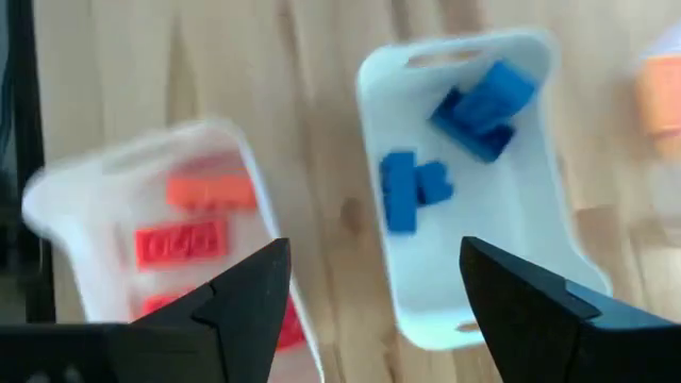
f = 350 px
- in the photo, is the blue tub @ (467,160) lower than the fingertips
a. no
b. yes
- a
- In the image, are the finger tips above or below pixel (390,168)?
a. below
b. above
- a
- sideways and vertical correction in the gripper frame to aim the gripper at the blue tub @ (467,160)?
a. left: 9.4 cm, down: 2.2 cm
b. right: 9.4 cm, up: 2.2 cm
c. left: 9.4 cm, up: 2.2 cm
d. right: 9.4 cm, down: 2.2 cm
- d
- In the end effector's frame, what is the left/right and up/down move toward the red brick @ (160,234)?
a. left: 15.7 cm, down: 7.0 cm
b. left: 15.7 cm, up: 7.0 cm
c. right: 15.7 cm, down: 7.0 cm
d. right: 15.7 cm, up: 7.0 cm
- a
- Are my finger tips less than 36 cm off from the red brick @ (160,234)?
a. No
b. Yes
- b
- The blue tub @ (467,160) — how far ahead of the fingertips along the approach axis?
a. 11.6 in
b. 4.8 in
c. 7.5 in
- c
